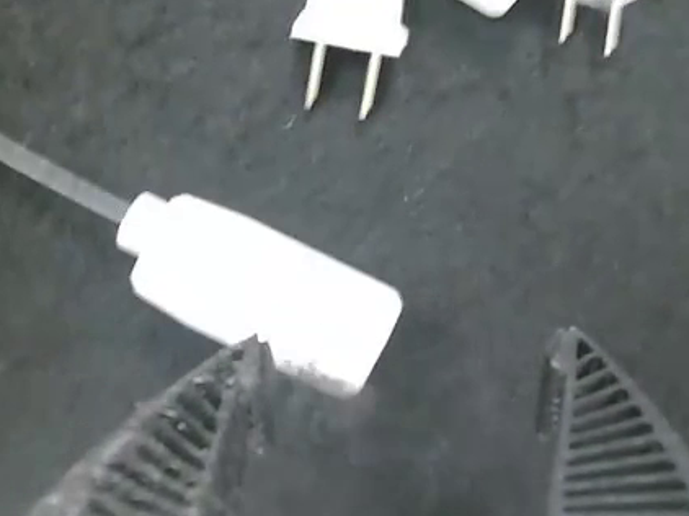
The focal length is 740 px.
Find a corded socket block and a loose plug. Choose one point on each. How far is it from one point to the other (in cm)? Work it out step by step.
Corded socket block: at (260, 289), depth ≈ 14.4 cm
Loose plug: at (353, 2), depth ≈ 15.9 cm
Gap across the image ≈ 6.4 cm
Depth gap = 15.9 − 14.4 = 1.5 cm
Straight-line distance = √(gap across the image² + depth gap²) = √(6.4² + 1.5²) = 6.6 cm
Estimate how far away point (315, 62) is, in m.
0.170
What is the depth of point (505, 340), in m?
0.177
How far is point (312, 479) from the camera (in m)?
0.168
